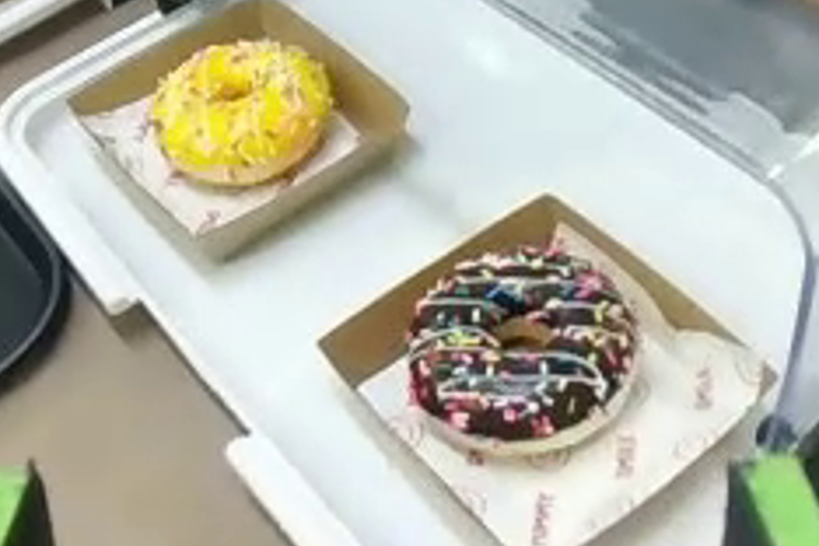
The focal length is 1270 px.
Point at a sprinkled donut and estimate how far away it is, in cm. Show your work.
Position in the image: (526, 337)
Edge pixels: (407, 350), (635, 350)
Apparent span = 635 - 407 = 228 px
Actual span: about 9.1 cm
Distance = focal length * actual span / apparent span = 1270 * 9.1 / 228 = 50.7 cm
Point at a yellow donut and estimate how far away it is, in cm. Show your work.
Position in the image: (239, 117)
Edge pixels: (157, 128), (329, 99)
Apparent span = sqrt((329 - 157)^2 + (128 - 99)^2) = 174 px
Actual span: about 8.9 cm
Distance = focal length * actual span / apparent span = 1270 * 8.9 / 174 = 65.0 cm
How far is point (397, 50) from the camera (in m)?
0.70
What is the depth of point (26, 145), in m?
0.66
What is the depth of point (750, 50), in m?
0.40
